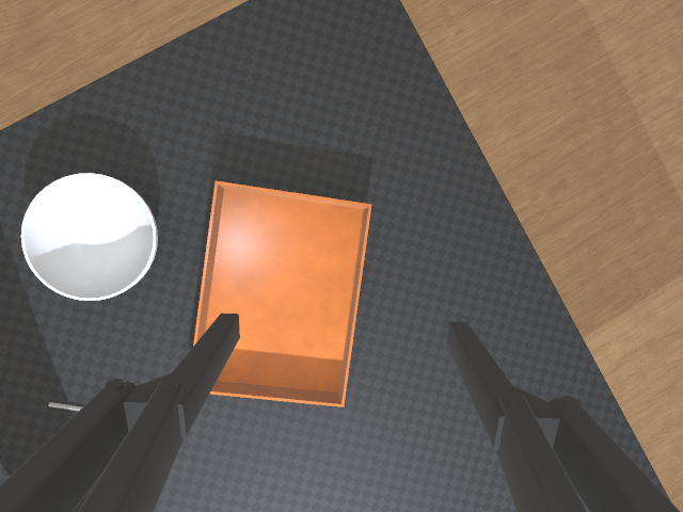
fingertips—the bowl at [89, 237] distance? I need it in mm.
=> 430
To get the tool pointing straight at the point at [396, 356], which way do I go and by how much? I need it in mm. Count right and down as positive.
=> [65, 200]
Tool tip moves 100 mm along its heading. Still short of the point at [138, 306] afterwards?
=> Yes.
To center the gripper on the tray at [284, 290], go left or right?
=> left
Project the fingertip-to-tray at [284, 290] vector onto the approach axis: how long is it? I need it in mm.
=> 305
